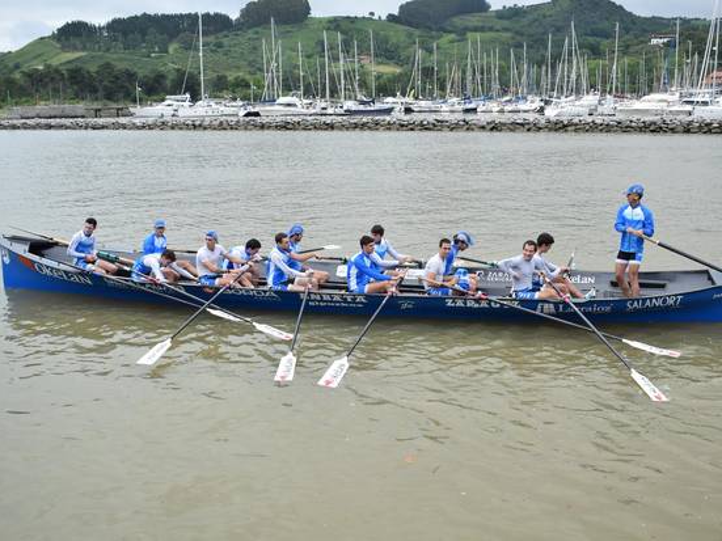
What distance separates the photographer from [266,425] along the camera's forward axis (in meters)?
10.4

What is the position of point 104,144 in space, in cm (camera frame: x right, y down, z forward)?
(-2231, -1093, 6613)

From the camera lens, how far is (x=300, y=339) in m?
13.9

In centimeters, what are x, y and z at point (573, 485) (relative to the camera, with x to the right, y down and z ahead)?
(243, 246, 860)

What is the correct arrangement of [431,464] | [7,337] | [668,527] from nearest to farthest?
[668,527], [431,464], [7,337]

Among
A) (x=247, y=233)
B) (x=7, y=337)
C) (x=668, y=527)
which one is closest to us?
(x=668, y=527)

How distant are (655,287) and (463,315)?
154 inches

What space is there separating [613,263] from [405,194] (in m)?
14.6

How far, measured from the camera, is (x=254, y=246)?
50.0ft

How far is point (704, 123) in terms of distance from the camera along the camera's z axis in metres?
65.1

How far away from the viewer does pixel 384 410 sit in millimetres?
10746

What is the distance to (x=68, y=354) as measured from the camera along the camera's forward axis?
13.4 metres

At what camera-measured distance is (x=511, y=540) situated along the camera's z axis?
302 inches

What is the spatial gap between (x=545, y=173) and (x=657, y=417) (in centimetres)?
3115

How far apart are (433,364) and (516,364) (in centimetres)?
137

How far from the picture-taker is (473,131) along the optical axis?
244ft

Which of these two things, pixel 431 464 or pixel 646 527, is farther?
pixel 431 464

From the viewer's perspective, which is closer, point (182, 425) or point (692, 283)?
point (182, 425)

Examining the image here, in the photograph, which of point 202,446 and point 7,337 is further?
point 7,337

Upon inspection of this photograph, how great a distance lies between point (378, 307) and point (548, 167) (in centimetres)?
3146

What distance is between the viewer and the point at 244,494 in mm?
8715

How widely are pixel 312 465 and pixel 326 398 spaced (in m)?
1.98

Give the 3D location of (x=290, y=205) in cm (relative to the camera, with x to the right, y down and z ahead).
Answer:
(-285, -264, 3050)
